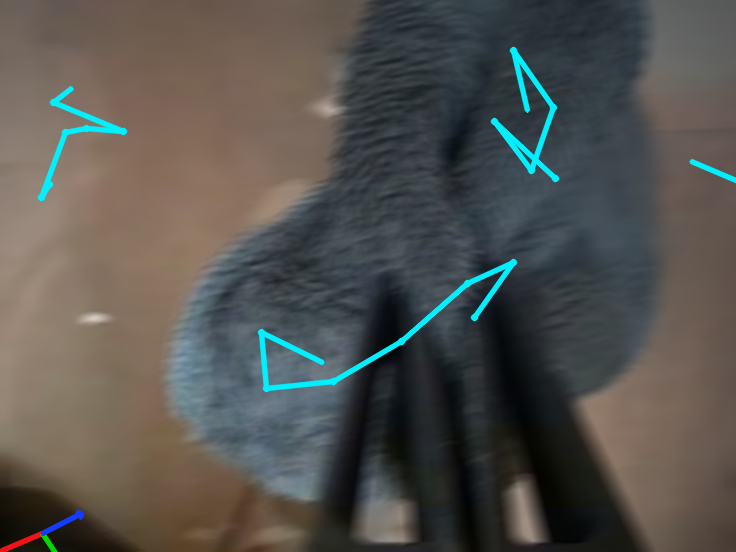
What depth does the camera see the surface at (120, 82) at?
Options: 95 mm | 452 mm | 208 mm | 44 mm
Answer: 452 mm
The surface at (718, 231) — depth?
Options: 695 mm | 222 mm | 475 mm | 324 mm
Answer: 475 mm
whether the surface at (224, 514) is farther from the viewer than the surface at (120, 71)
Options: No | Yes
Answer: Yes
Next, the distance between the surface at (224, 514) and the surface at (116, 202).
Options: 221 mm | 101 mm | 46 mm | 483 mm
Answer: 221 mm
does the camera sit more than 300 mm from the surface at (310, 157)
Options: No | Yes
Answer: Yes
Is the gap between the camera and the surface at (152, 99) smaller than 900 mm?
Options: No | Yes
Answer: Yes
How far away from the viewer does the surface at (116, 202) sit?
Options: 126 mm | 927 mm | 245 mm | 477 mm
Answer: 477 mm
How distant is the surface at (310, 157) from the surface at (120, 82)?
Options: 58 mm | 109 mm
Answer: 109 mm
